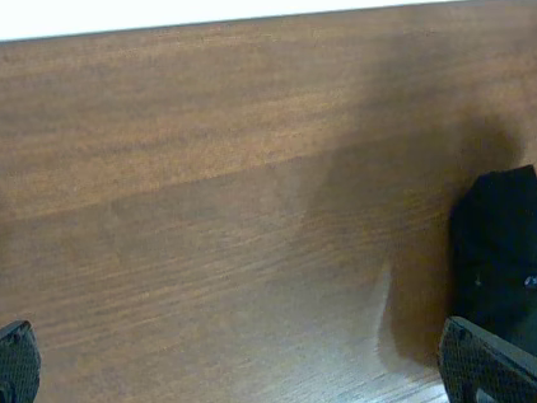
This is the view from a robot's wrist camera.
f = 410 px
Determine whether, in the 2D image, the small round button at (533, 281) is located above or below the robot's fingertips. The small round button at (533, 281) appears above the robot's fingertips in the 2D image.
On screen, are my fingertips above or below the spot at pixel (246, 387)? In the picture, the fingertips are above the spot at pixel (246, 387).
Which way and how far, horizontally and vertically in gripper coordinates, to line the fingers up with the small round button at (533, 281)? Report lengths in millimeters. You'd move 250mm right and 148mm down.
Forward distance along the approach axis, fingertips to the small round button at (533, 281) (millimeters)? That'd be 211mm.
